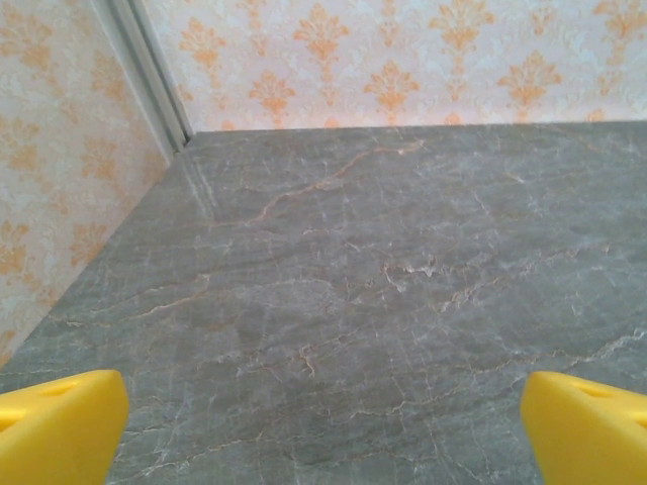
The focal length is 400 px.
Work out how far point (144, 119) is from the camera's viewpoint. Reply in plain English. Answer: Point (144, 119) sits about 502 millimetres away.
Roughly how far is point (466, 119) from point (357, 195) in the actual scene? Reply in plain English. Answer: 176 millimetres
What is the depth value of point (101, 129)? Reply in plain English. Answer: 438 millimetres or so.
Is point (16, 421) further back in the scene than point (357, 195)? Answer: no
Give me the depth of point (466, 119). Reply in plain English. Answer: 443 millimetres from the camera.
